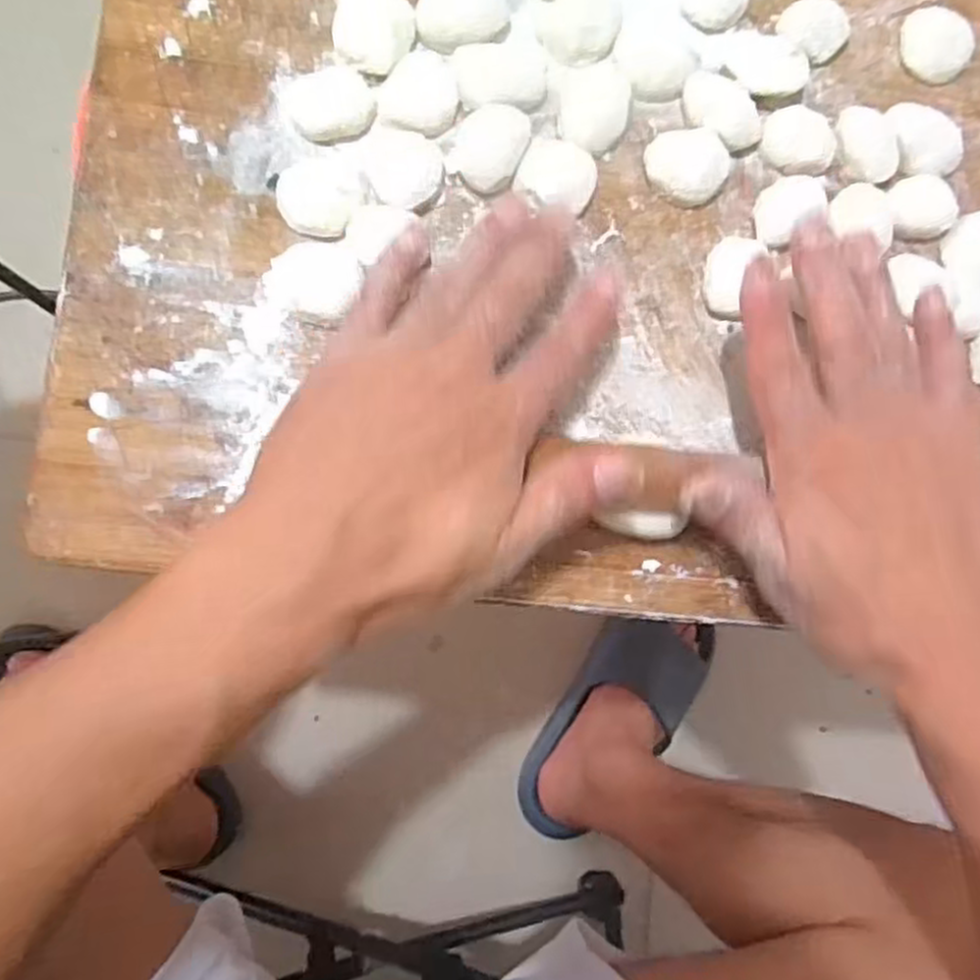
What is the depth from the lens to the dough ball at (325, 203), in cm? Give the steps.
Edge pixels: (275, 198), (364, 198)
Physical size across the view ~ 3.8 cm
Size in the image = 364 - 275 = 89 px
Focal length ~ 770 px
Distance from the camera = focal length * physical size / size in the image = 770 * 3.8 / 89 = 32.9 cm
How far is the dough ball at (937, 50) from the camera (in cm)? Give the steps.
Edge pixels: (936, 5), (936, 85)
Physical size across the view ~ 3.9 cm
Size in the image = 85 - 5 = 80 px
Distance from the camera = focal length * physical size / size in the image = 770 * 3.9 / 80 = 37.5 cm
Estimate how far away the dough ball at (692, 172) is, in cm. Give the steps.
Edge pixels: (643, 162), (731, 162)
Physical size across the view ~ 4.0 cm
Size in the image = 731 - 643 = 88 px
Distance from the camera = focal length * physical size / size in the image = 770 * 4.0 / 88 = 35.0 cm
